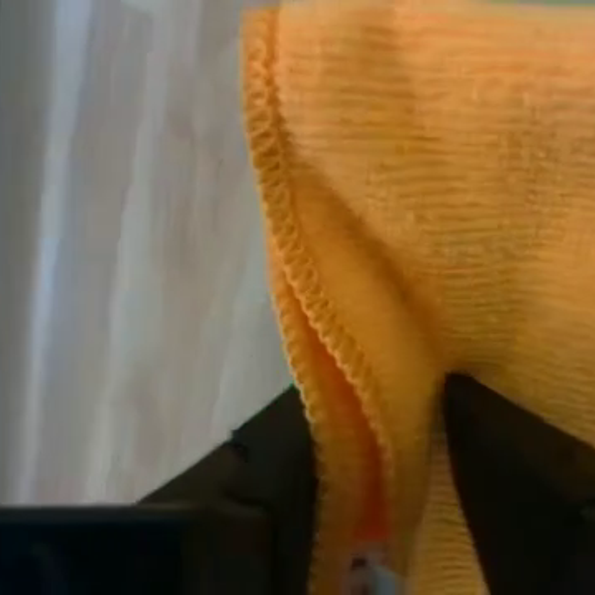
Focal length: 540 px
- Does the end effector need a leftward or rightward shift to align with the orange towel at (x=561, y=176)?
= right
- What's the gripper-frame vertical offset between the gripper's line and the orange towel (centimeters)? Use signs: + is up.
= 4.4
